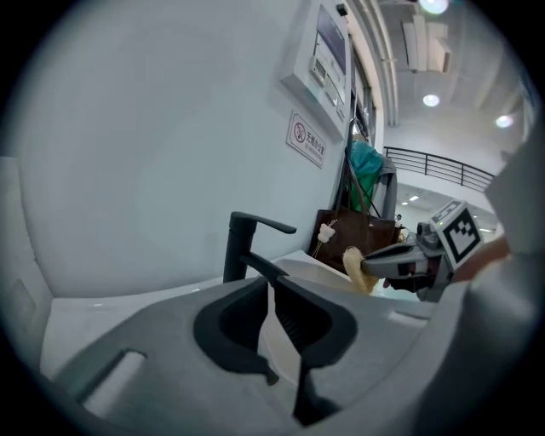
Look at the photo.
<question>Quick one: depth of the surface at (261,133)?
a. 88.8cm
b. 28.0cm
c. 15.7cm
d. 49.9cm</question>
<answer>b</answer>
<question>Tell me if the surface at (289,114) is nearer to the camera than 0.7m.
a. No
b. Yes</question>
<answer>b</answer>
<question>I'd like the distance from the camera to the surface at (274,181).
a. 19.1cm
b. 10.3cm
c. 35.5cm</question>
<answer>c</answer>
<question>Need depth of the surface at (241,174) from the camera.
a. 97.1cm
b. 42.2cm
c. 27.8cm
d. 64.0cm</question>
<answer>c</answer>
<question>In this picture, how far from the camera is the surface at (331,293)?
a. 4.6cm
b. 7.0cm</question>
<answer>b</answer>
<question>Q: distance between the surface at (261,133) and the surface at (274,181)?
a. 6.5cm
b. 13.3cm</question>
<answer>b</answer>
